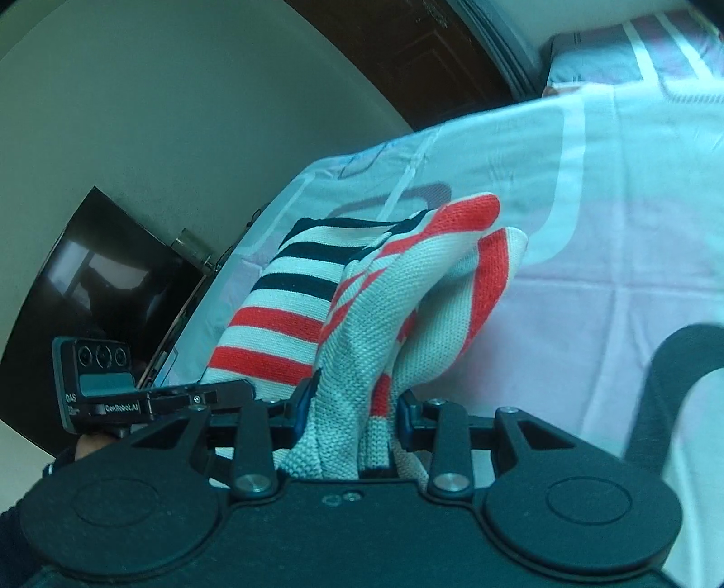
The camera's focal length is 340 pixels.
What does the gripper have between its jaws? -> A striped knitted fabric item
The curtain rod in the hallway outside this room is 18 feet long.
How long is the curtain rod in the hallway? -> The hallway curtain rod is 18 feet long.
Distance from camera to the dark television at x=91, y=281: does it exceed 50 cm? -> yes
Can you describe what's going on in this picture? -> A dark gripper is at work over a bed covered with a pale patterned sheet, with striped knitwear between its jaws. A second handheld device is at the left, in front of a dark screen. A plain wall and a brown door are in the background.
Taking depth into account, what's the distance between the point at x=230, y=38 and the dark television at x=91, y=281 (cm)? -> approx. 153 cm
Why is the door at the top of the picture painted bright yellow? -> The door isn't bright yellow; it is dark brown.
